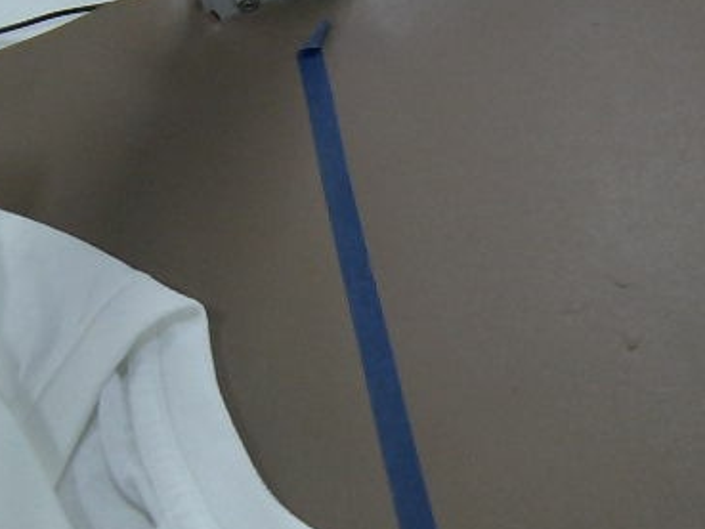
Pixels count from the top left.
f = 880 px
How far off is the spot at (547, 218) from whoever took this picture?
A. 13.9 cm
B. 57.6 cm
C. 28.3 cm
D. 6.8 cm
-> C. 28.3 cm
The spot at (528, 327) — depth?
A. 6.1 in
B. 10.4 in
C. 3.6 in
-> B. 10.4 in
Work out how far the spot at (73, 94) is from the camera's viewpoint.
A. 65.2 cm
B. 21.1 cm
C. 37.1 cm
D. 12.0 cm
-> C. 37.1 cm
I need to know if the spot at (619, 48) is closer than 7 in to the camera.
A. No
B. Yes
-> A. No
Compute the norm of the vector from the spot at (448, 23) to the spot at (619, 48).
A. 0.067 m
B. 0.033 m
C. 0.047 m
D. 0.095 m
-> A. 0.067 m
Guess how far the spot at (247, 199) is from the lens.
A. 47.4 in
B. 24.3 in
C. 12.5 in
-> C. 12.5 in
